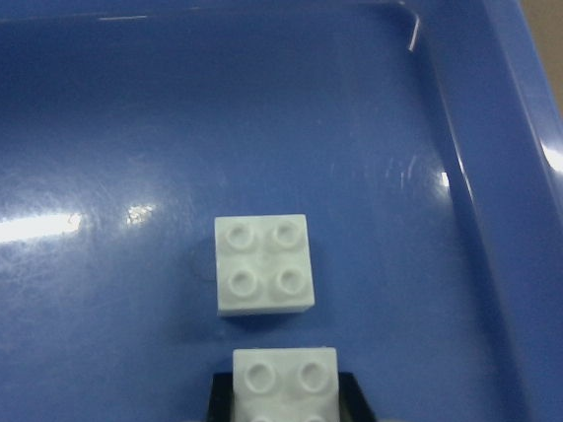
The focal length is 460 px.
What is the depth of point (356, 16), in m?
0.211
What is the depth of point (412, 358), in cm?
16.8
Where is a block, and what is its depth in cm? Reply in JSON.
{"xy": [261, 250], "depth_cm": 15.4}
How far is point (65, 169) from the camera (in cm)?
18.0
